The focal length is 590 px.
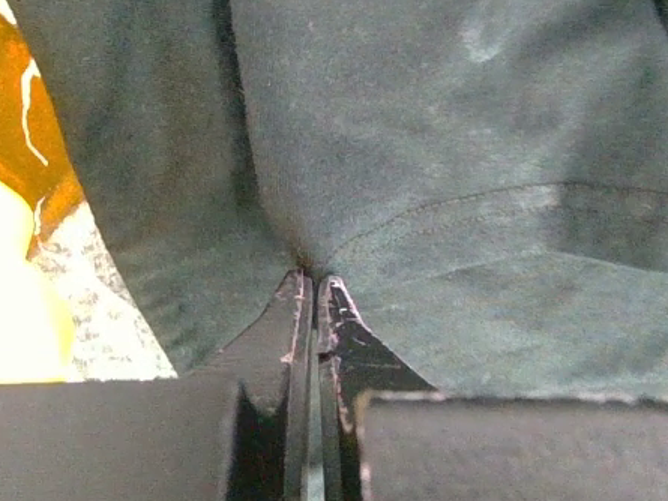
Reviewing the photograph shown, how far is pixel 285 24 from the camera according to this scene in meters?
0.12

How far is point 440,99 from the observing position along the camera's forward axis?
0.14 metres

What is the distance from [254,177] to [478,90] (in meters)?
0.06

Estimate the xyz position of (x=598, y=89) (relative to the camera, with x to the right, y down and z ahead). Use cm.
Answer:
(6.6, -4.0, 14.4)

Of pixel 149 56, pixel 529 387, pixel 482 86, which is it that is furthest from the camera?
pixel 529 387

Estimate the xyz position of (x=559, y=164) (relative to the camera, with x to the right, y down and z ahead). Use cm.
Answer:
(5.9, -2.3, 15.3)

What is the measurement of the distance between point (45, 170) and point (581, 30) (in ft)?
0.43

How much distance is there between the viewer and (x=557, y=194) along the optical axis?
0.16m

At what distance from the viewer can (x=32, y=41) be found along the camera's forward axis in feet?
0.37

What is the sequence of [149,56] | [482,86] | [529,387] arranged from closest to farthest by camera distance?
[149,56]
[482,86]
[529,387]

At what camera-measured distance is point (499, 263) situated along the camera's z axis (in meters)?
0.17

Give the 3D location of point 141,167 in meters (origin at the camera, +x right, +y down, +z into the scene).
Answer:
(-0.043, -0.019, 0.130)

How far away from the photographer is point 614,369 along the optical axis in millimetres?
211

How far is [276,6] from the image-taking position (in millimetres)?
118

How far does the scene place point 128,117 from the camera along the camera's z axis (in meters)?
0.12

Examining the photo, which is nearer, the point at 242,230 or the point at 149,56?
the point at 149,56

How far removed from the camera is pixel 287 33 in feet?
0.40

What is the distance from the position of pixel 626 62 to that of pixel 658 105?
15 millimetres

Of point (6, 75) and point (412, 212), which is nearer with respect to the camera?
point (6, 75)

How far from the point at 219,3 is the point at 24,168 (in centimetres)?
5.9

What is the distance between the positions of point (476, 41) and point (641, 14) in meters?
0.04

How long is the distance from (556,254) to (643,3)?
2.82 inches
